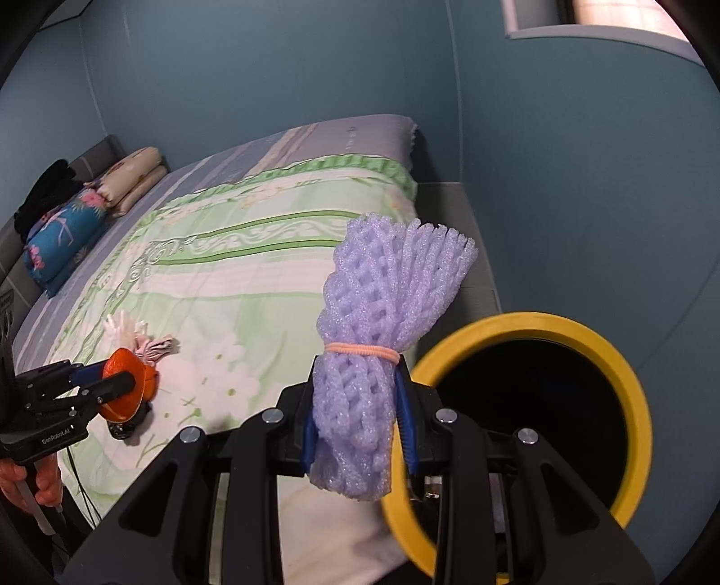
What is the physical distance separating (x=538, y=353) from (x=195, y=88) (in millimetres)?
2068

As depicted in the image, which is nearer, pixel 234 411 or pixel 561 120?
pixel 234 411

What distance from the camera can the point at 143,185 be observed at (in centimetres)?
134.9

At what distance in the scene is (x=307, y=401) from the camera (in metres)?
0.087

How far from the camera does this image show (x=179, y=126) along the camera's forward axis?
1360mm

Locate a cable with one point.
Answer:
[76, 477]

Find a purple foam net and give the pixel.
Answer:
(378, 342)

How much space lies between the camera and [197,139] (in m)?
1.453

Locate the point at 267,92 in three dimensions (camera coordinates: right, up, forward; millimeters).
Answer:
(-537, 1159, 1227)

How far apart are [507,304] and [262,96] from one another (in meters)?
1.644

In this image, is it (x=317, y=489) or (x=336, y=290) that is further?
(x=317, y=489)

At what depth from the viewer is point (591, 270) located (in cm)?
33.3

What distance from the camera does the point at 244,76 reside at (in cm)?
114.1

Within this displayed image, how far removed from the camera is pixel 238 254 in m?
0.460

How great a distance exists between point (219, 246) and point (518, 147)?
775mm

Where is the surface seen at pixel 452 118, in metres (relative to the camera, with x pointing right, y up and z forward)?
(0.504, 0.953, 1.239)

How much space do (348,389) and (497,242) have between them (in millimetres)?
985

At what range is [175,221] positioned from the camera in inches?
26.96

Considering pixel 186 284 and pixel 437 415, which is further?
pixel 186 284

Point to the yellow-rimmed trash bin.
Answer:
(630, 392)
